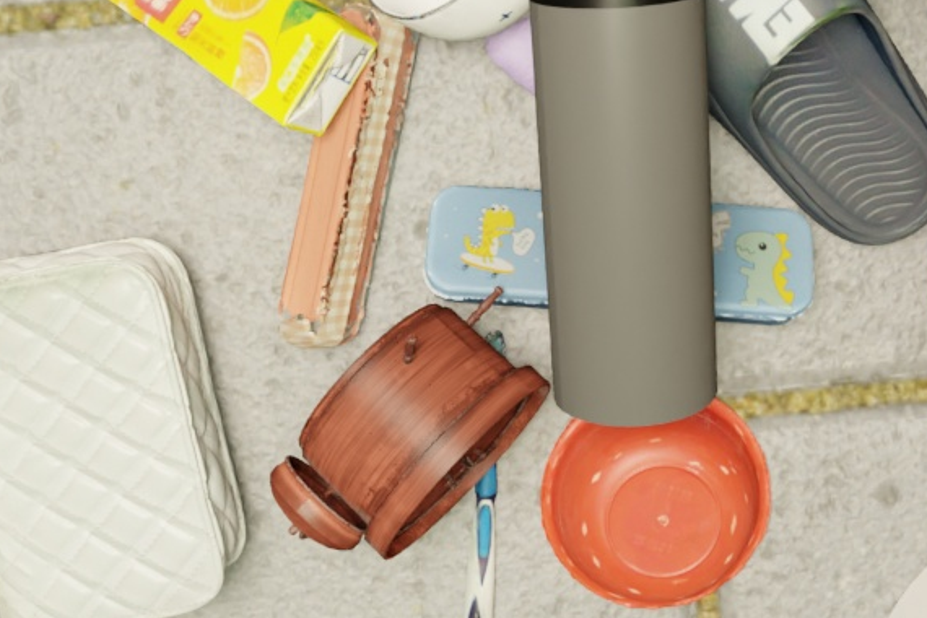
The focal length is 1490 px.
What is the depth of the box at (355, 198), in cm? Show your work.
Opposite edges: (380, 14), (309, 348)
Actual span ≈ 18.2 cm
Apparent span = √((380 - 309)² + (348 - 14)²) = 341 px
Depth = focal length × actual span / apparent span = 1490 × 18.2 / 341 = 79.5 cm
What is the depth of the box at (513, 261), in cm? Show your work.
Opposite edges: (427, 239), (815, 269)
Actual span ≈ 20.7 cm
Apparent span = √((815 - 427)² + (269 - 239)²) = 389 px
Depth = focal length × actual span / apparent span = 1490 × 20.7 / 389 = 79.3 cm
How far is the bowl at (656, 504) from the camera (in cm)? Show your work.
Opposite edges: (541, 503), (770, 503)
Actual span ≈ 12.5 cm
Apparent span = 770 - 541 = 229 px
Depth = focal length × actual span / apparent span = 1490 × 12.5 / 229 = 81.3 cm
